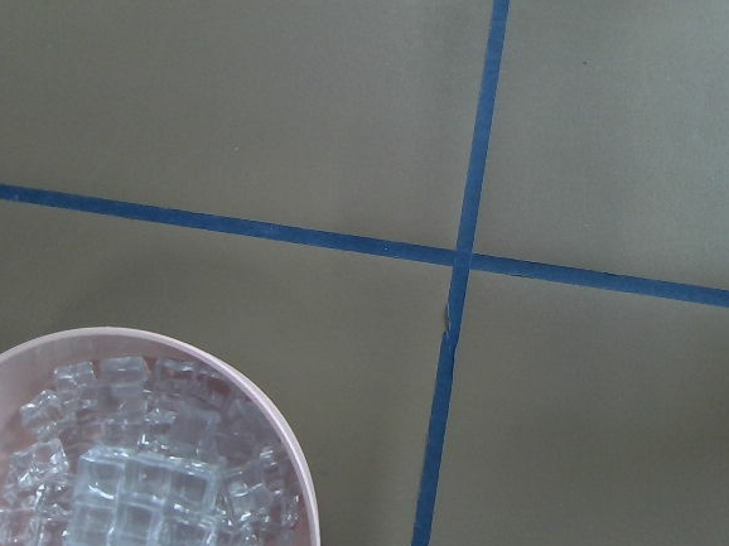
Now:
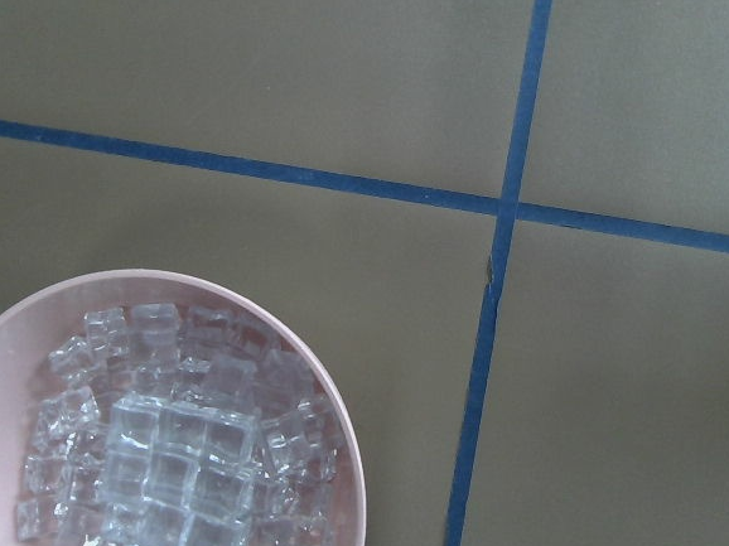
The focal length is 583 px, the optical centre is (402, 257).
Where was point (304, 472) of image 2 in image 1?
[267, 518]
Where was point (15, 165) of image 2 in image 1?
out of view
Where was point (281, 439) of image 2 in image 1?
[243, 487]
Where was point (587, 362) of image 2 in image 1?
[540, 405]
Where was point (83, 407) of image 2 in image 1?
[53, 459]
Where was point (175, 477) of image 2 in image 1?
[140, 526]
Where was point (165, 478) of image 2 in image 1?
[131, 528]
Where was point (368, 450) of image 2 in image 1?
[332, 496]
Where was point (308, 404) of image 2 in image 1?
[271, 452]
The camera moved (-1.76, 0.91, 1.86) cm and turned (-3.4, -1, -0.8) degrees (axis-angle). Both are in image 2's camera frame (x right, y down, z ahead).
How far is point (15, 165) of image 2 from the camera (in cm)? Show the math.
Same point in image 1: out of view, so can't triangulate
Depth ≈ 36.0 cm
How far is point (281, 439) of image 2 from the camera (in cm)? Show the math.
Same point in image 1: (243, 487)
Lens distortion: small
Without the rotation = (243, 487) rotated by (3.4, 1, 0.8) degrees = (254, 445)
Disparity in x = 254 - 281 = -27 px
Pixels from centre = 254 - 402 = -148 px
Depth = (focal length · move right - pixels from centre · move ahead) / disparity = (583 · (-1.76) - (-148) · 1.86) / (-27) = (-1026.08 - (-275.28)) / (-27) = -750.8 / (-27) = 27.8 cm
